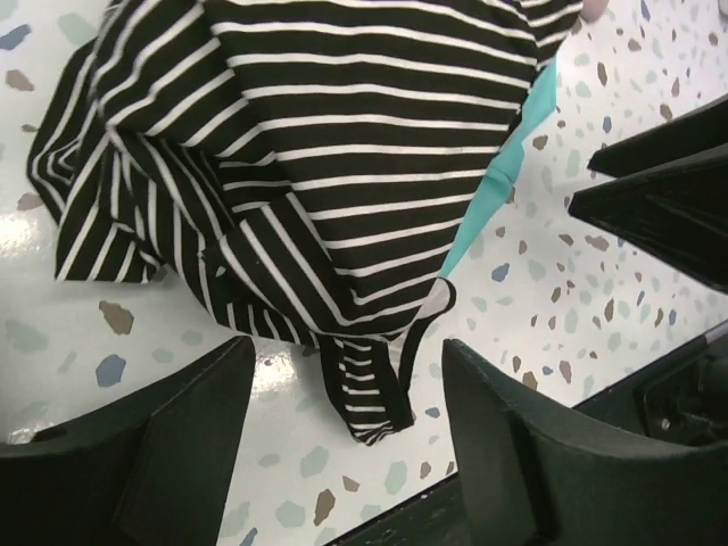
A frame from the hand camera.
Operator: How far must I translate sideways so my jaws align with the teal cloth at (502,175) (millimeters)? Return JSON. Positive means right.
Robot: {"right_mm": 101}
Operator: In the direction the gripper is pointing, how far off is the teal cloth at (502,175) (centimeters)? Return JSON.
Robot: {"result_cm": 17.9}
